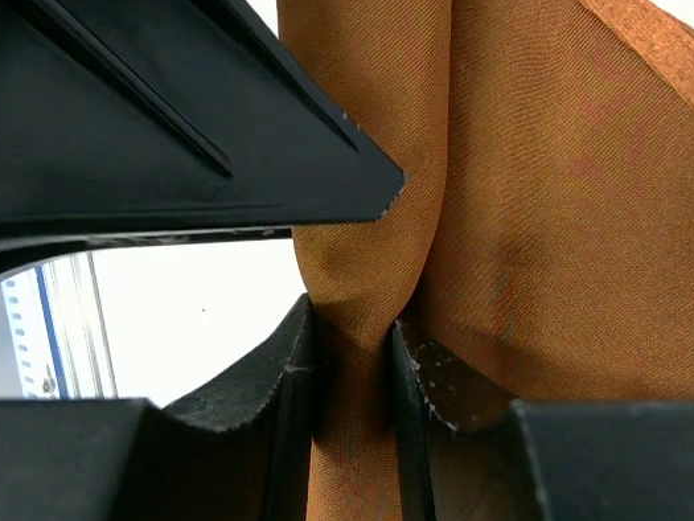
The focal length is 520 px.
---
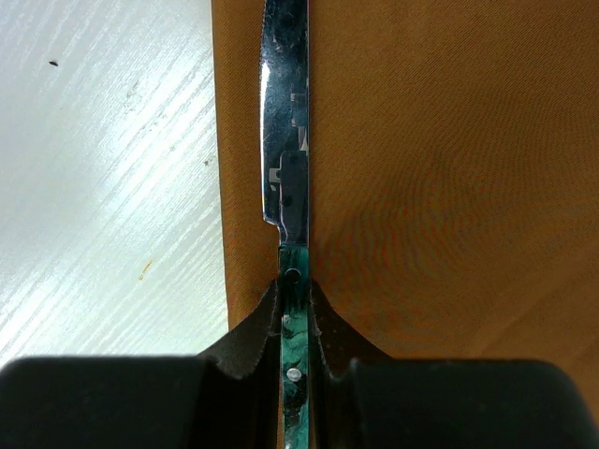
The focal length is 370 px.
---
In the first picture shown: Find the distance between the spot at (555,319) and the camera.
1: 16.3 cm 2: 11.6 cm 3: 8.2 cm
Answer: 2: 11.6 cm
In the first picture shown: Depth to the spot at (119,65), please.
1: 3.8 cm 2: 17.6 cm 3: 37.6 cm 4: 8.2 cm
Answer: 4: 8.2 cm
